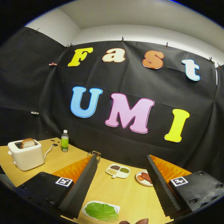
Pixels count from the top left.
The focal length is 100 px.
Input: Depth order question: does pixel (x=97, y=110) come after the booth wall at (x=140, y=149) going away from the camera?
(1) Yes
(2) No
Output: 1
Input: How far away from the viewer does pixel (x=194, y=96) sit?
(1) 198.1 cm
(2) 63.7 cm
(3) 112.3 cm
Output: 2
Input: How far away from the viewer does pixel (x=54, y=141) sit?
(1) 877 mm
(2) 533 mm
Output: 1
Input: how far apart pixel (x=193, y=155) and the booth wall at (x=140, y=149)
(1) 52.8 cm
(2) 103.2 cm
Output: 1
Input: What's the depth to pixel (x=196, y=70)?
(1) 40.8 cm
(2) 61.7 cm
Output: 2
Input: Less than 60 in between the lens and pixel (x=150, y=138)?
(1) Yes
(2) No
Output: 1
